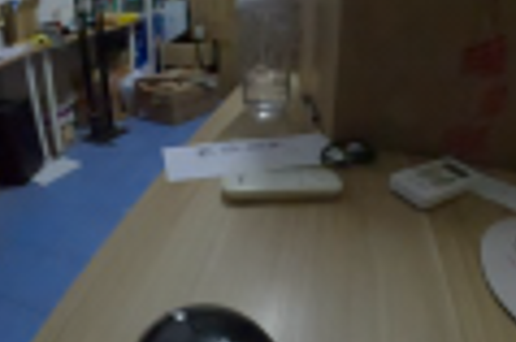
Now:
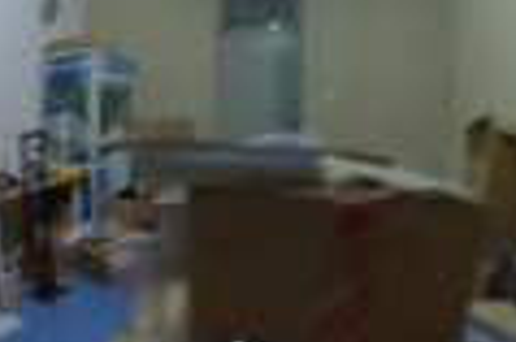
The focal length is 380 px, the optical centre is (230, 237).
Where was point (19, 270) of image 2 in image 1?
[74, 116]
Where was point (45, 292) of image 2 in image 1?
[103, 134]
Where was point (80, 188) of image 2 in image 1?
[135, 34]
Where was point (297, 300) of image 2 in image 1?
[446, 32]
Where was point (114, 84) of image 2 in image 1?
out of view
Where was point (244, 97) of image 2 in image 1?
out of view
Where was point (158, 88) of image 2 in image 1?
out of view
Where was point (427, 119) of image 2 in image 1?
out of view
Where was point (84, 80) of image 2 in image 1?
out of view
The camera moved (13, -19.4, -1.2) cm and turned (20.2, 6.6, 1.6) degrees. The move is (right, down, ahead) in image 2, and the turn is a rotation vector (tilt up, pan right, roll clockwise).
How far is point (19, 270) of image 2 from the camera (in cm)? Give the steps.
In image 1: (74, 116)
Lens distortion: too large to triangulate
Estimated depth ~ 244.0 cm
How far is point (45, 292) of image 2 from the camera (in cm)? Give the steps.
In image 1: (103, 134)
Lens distortion: too large to triangulate
Estimated depth ~ 233.7 cm
